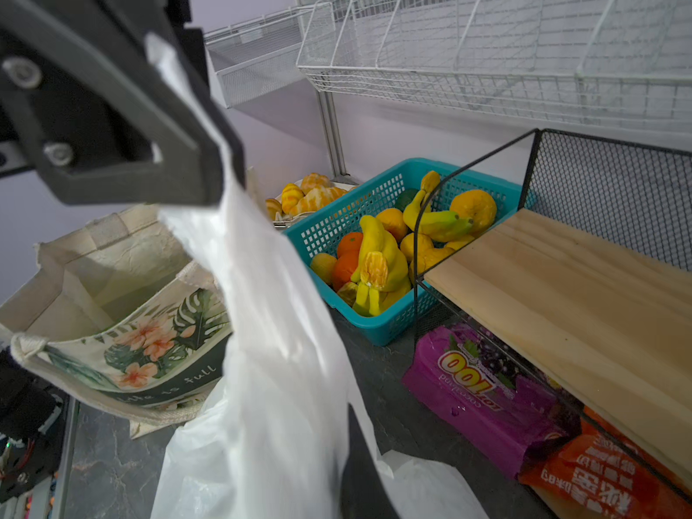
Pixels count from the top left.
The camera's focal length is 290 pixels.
Prompt: Where should a robot be, right or left of the purple snack bag at (x=497, y=415), to push it away from the side edge of the picture it's nearest?
Response: right

Prompt: If the image were mirrored left to right before planning, on which side, left or right, would the black rack at (x=648, y=197) appear?
Response: left

